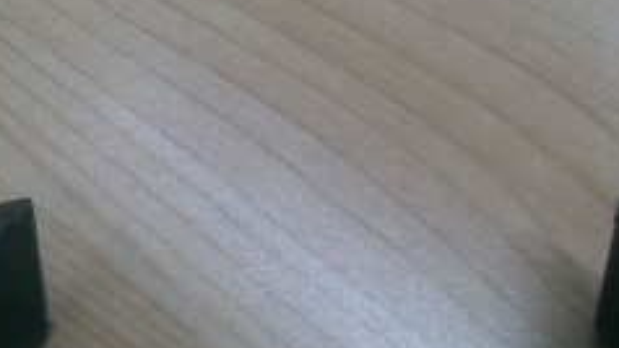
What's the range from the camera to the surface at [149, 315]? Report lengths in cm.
Somewhere near 9.6 cm.
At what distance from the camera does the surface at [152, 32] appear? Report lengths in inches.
I'd say 4.9 in.
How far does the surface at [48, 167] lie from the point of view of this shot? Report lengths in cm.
Its depth is about 10.7 cm.
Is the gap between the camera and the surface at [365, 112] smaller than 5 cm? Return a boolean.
false
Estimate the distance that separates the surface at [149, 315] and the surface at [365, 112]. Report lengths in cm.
Somewhere around 5.8 cm.
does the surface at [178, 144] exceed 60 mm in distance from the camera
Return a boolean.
true
